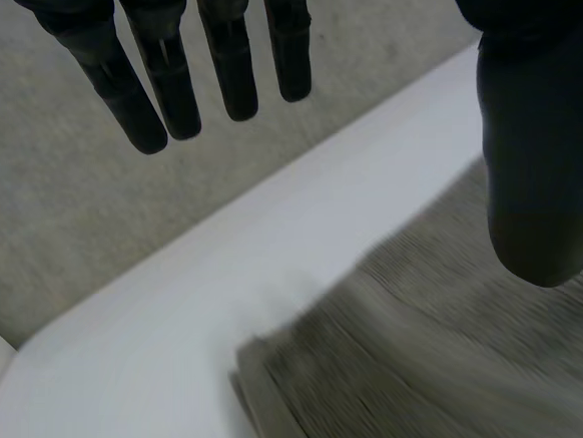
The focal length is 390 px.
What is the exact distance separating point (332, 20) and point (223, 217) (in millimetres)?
376

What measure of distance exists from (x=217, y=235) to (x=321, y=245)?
0.21m

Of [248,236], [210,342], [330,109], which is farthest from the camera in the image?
[330,109]

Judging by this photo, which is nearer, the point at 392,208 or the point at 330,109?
the point at 392,208

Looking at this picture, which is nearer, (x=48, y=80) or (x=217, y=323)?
(x=217, y=323)

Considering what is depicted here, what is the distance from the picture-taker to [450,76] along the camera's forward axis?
63.9 cm

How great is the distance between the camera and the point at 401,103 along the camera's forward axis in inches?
25.41

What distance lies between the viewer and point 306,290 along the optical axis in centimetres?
33.4

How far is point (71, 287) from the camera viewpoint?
0.60 metres

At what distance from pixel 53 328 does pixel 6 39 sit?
39.6 centimetres

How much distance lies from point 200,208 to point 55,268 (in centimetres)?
23.1

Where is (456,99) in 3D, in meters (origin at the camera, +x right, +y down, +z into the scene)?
(0.227, -0.164, 0.537)

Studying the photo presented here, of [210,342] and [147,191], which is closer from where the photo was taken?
[210,342]

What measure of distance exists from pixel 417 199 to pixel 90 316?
446 mm

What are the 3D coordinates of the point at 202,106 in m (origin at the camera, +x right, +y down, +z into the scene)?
(-0.138, -0.175, 0.610)

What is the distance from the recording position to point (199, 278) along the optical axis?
45.8 cm

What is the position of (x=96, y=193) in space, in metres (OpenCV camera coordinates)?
(-0.290, -0.037, 0.583)

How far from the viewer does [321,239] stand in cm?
39.4

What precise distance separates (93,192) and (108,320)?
20.1cm

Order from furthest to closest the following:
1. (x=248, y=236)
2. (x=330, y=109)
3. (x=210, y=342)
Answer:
(x=330, y=109) > (x=248, y=236) > (x=210, y=342)

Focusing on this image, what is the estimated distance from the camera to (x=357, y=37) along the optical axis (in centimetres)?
67.5

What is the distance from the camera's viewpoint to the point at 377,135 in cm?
57.0

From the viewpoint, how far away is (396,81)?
2.355 feet
